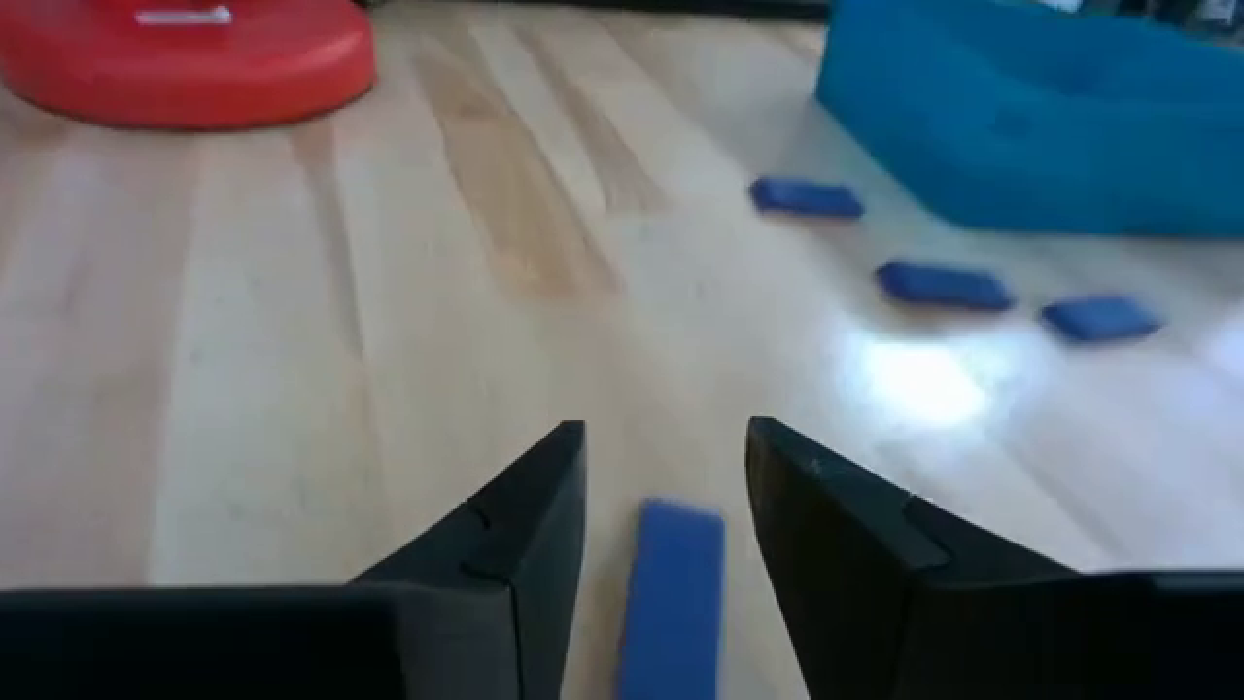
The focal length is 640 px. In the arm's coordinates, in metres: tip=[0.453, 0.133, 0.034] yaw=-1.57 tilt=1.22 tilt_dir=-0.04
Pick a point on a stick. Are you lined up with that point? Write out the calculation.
Stick: at (677, 564)
Where the gripper would land if it went straight down: (647, 584)
Offset right in the picture ≈ 0.007 m
Offset up in the picture ≈ 0.006 m
Picture right, in the arm's axes = (cos(yaw), sin(yaw)) = (cos(-1.57), sin(-1.57)) = (0.001, -1.000)
Picture up, in the arm's axes = (-sin(yaw), cos(yaw)) = (1.000, 0.001)
Move = offset right × picture right + offset up × picture up = 0.007 × (0.001, -1.000) + 0.006 × (1.000, 0.001) = (0.006, -0.007) m
New position = tip + move = (0.453, 0.133) + (0.006, -0.007) = (0.459, 0.126) m
Distance to move = √(0.006² + (-0.007)²) = 0.009 m
Lined up (within 0.02 m)? 0.009 < 0.02, so yes
